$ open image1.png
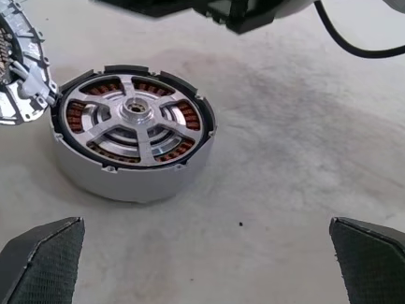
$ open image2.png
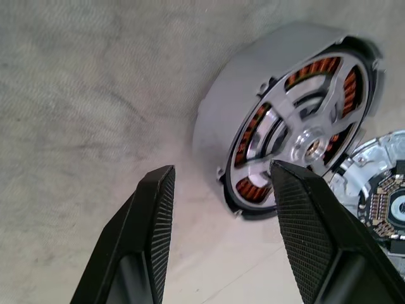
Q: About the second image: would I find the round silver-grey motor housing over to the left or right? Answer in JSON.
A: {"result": "right"}
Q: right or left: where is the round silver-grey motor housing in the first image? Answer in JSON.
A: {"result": "left"}
